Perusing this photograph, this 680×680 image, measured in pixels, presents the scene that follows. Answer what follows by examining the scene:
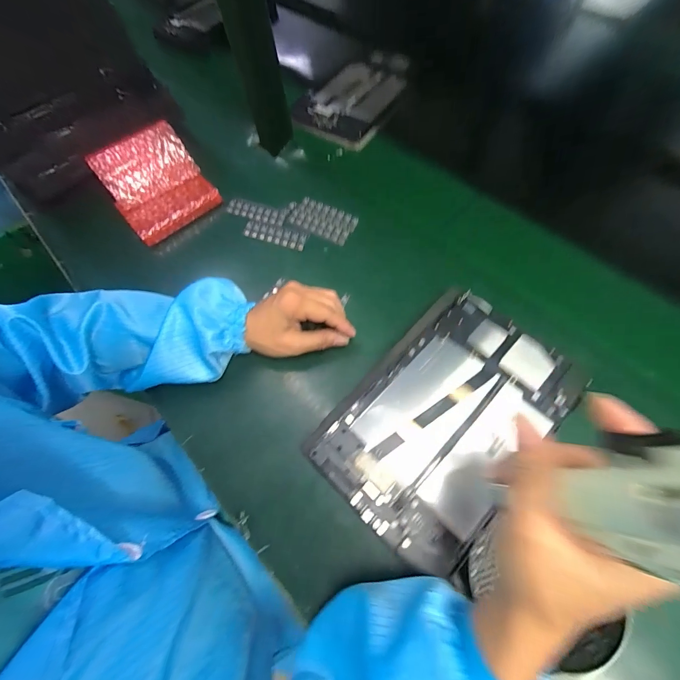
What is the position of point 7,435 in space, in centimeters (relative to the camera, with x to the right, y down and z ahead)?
(-24.1, 6.9, 23.8)

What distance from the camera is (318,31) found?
0.733 meters

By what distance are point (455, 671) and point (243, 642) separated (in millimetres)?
212

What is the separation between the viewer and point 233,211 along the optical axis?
1.588 feet

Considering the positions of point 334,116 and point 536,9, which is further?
point 536,9

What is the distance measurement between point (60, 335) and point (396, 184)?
0.459 m

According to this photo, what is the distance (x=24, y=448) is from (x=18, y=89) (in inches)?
19.10

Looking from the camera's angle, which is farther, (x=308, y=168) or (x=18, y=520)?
(x=308, y=168)

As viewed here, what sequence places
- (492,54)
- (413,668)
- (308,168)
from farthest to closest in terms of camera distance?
(492,54), (308,168), (413,668)

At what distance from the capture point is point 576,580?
0.494 ft

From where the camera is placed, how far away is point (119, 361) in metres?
0.350

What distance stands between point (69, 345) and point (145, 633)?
26.0 cm

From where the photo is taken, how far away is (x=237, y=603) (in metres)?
0.309

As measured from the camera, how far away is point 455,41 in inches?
43.24

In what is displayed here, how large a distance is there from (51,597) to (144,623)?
5.8cm

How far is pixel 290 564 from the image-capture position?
29.1 centimetres

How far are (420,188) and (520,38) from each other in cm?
88.2

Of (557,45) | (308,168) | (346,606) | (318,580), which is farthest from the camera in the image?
(557,45)

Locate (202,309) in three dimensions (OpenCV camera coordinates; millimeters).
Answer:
(-137, -30, 326)

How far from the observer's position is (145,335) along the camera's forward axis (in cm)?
33.6

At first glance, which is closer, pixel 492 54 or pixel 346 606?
pixel 346 606

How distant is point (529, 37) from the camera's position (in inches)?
36.29

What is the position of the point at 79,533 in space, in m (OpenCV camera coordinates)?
(-0.163, 0.121, 0.206)
